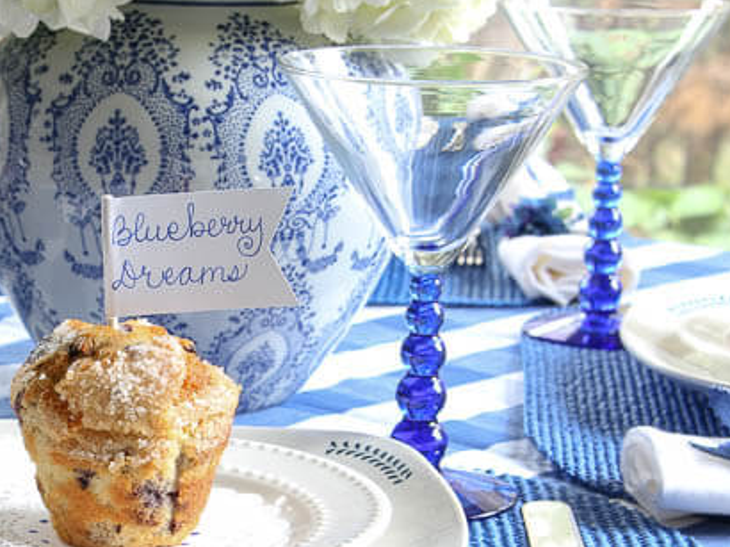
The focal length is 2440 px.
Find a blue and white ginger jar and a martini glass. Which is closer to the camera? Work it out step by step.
Blue and white ginger jar: at (168, 141), depth ≈ 111.7 cm
Martini glass: at (429, 180), depth ≈ 100.2 cm
Depths: 100.2 < 111.7
Closer to the camera: martini glass
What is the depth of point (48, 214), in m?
1.152
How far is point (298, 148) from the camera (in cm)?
112.1
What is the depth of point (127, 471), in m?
0.935
